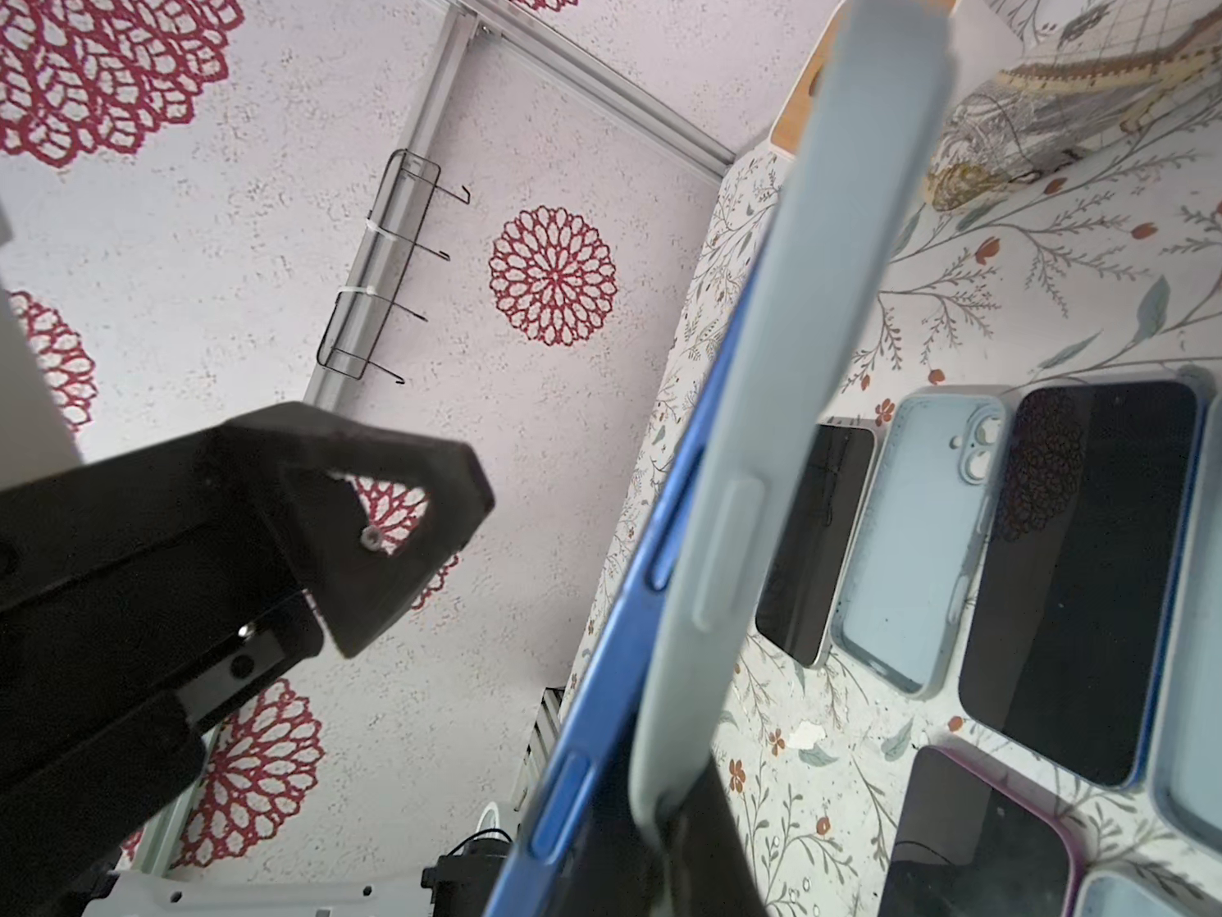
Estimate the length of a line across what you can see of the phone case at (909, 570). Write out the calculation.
Physical size ≈ 15.3 cm
Edge pixels: (880, 674), (961, 394)
Size in pixels = √((961 − 880)² + (674 − 394)²) = 291 px
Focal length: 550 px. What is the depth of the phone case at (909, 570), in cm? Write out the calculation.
Depth = focal length × physical size ÷ size in pixels = 550 × 15.3 ÷ 291 = 28.9 cm
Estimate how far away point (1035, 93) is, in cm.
28.5
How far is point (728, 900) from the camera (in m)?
0.062
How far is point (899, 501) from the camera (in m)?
0.327
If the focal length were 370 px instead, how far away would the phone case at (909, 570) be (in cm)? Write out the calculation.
Depth = focal length × physical size ÷ size in pixels = 370 × 15.3 ÷ 291 = 19.5 cm
